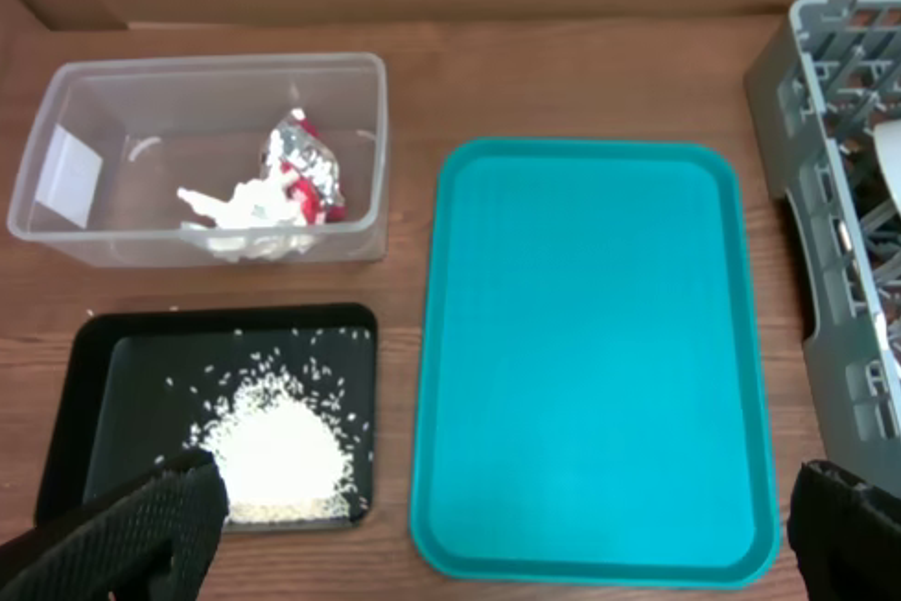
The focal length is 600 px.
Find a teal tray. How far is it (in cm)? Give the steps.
Location: (594, 463)
Opposite edges: (422, 356), (757, 368)
Span in the image = √((757 - 422)² + (368 - 356)²) = 335 px
Actual span ≈ 30.4 cm
Distance from the camera = focal length · actual span / span in the image = 600 · 30.4 / 335 = 54.4 cm
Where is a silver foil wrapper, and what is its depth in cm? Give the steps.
Location: (295, 148)
Opposite edges: (273, 129), (338, 180)
Span in the image = √((338 - 273)² + (180 - 129)²) = 83 px
Actual span ≈ 8.6 cm
Distance from the camera = focal length · actual span / span in the image = 600 · 8.6 / 83 = 62.2 cm
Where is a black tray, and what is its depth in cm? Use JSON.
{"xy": [128, 415], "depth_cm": 53.8}
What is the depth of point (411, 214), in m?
0.613
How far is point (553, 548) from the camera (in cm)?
49.6
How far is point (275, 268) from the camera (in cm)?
59.1
